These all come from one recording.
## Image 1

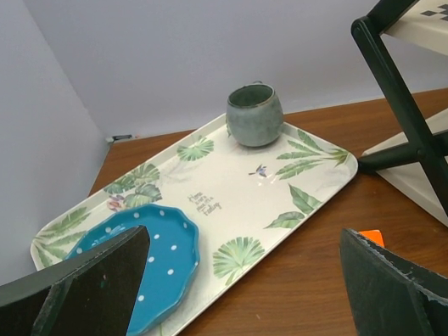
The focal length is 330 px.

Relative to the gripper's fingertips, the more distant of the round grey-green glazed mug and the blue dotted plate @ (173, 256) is the round grey-green glazed mug.
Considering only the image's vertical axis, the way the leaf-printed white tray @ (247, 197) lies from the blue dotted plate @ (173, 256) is up.
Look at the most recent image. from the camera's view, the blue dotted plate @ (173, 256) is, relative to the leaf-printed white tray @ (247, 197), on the left.
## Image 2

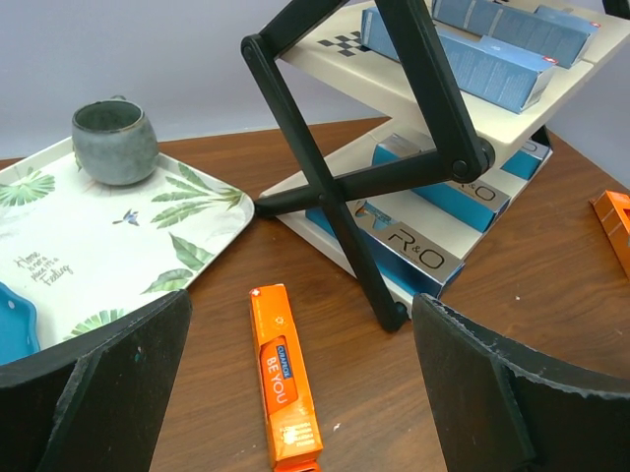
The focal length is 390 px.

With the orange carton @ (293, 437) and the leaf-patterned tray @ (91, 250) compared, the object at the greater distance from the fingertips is the leaf-patterned tray.
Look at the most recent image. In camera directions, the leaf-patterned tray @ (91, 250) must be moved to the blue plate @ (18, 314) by 1.9 cm left, 5.6 cm down and 8.0 cm back.
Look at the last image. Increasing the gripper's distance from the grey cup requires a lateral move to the right.
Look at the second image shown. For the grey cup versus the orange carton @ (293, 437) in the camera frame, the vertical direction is up.
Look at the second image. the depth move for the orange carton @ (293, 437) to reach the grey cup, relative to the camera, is farther
